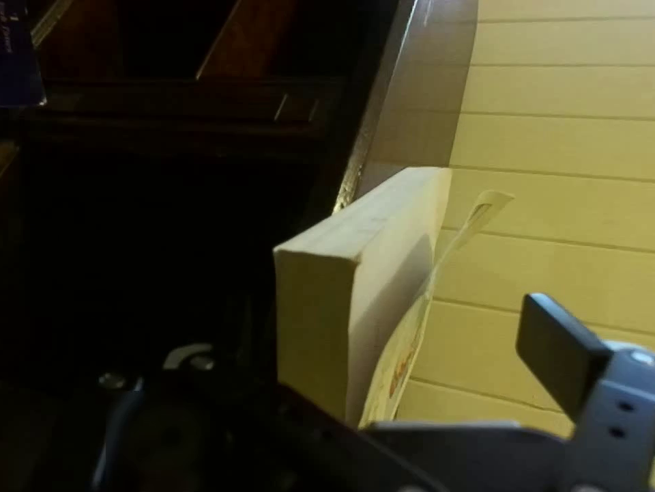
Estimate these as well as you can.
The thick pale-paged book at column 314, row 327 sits 15 cm from the camera.
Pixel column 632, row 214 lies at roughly 52 cm from the camera.
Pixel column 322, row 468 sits 8 cm from the camera.
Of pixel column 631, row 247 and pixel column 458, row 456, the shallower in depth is pixel column 458, row 456.
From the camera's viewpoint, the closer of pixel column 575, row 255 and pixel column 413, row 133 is pixel column 413, row 133.
